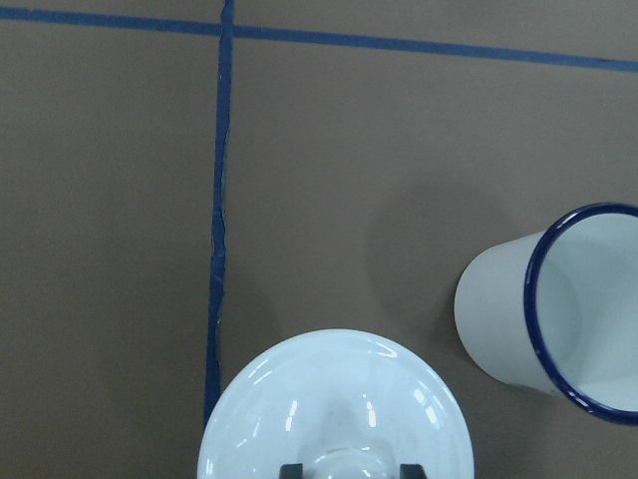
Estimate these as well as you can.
Prompt: Need depth of pixel (602, 410) from the camera.
Response: around 20.5 centimeters

Prompt: Say how far pixel (277, 106) is from pixel (381, 148).
Response: around 7.2 centimeters

Prompt: How far does pixel (175, 433) lie from the point of view of this shot?
Response: around 26.1 centimeters

